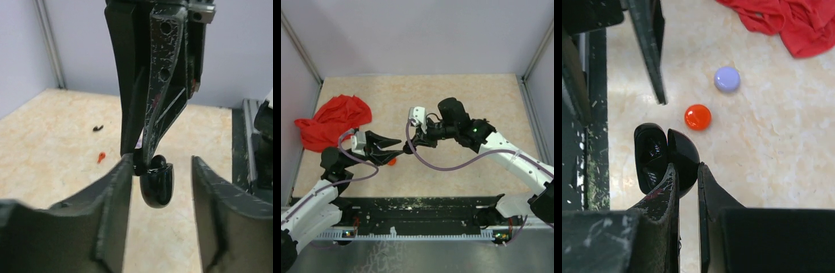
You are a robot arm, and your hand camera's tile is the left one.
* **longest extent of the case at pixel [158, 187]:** 0.044 meters.
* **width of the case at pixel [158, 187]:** 0.028 meters.
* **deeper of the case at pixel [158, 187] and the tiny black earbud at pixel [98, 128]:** The tiny black earbud.
